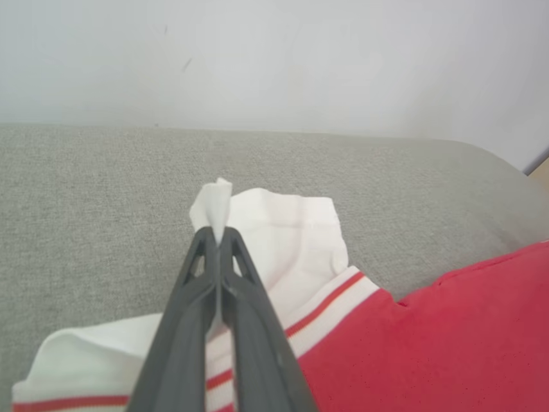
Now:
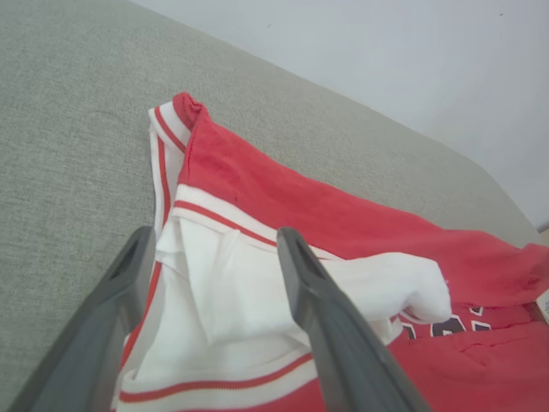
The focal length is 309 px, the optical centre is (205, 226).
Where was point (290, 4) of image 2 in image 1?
[203, 52]
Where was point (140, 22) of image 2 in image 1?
out of view
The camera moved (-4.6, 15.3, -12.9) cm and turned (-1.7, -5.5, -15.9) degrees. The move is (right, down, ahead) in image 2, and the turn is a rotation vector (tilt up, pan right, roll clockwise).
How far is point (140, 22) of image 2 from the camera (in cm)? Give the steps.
Match in image 1: out of view, so can't triangulate
Depth ≈ 29.1 cm
